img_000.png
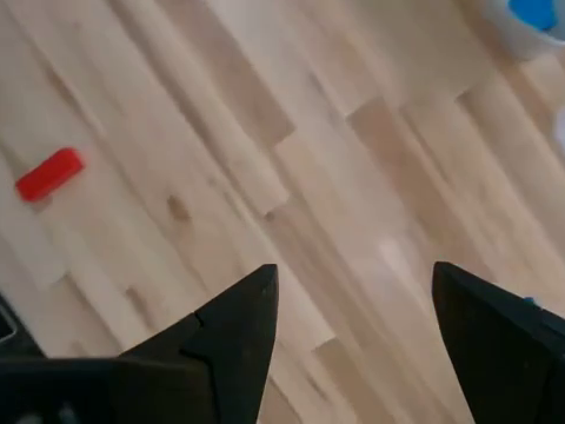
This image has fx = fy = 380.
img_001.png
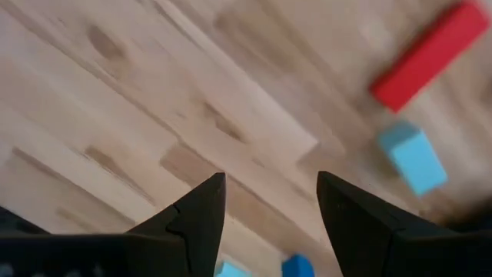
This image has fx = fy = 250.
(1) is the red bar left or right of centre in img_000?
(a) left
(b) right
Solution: a
